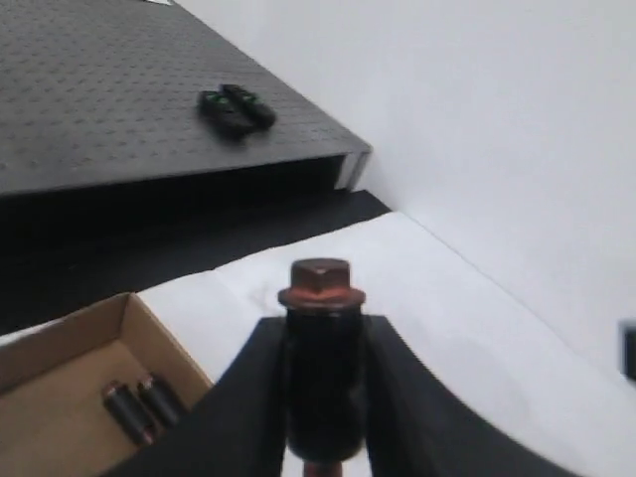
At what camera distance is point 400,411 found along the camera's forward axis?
77 millimetres

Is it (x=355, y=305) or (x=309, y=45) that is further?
(x=309, y=45)

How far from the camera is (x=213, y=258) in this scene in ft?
1.615

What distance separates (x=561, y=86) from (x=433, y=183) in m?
0.202

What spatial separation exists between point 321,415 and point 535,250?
574mm

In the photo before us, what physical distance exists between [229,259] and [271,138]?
0.627 feet

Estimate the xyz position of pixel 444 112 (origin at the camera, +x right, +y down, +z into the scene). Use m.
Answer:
(0.179, -0.144, 0.653)

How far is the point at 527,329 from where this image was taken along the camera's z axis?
1.992 feet

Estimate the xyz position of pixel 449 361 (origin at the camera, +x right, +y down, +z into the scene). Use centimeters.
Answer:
(14.6, 14.9, 51.6)

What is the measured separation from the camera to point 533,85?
566mm

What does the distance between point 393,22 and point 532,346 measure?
462 millimetres

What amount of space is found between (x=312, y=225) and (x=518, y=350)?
28.3 centimetres

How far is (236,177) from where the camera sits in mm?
538

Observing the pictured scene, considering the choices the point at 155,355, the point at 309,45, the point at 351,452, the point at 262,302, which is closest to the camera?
the point at 351,452

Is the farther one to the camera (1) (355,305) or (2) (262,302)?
(2) (262,302)

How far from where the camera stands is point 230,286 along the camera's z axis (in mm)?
474

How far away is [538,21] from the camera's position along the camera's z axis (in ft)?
1.792

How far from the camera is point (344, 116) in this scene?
0.789 metres

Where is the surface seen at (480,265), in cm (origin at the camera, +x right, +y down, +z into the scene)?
(23.1, 6.1, 66.5)

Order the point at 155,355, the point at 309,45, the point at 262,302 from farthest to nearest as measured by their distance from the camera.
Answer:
the point at 309,45 > the point at 262,302 > the point at 155,355

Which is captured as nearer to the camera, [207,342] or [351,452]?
[351,452]

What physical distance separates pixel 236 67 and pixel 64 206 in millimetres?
428

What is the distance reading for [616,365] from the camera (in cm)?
56.5
